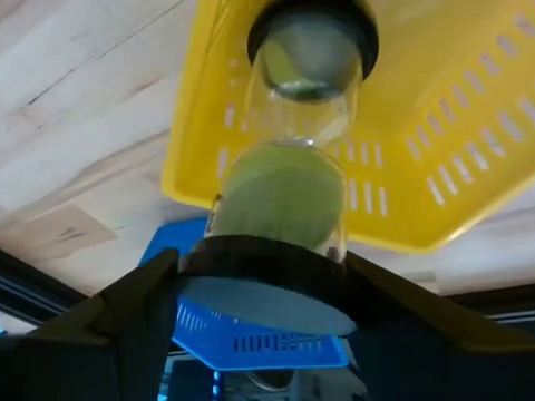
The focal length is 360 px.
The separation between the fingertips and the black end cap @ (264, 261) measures 0.034 m.
